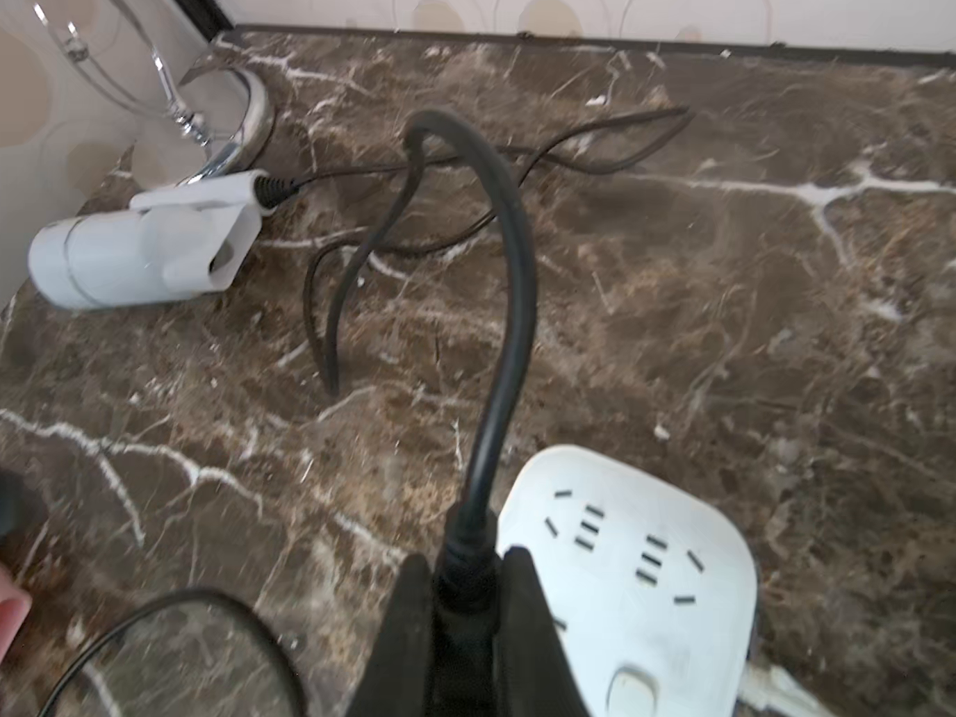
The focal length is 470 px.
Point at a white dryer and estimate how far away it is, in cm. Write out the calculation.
Position in the image: (126, 252)
Edges: (29, 274), (261, 223)
Size in pixels = √((261 - 29)² + (274 - 223)²) = 238 px
Physical size ≈ 17.0 cm
Depth = focal length × physical size / size in pixels = 470 × 17.0 / 238 = 33.6 cm
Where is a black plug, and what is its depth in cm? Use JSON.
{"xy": [469, 592], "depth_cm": 8.1}
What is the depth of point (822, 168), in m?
0.26
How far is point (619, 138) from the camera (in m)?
0.31
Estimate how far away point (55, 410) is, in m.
0.36
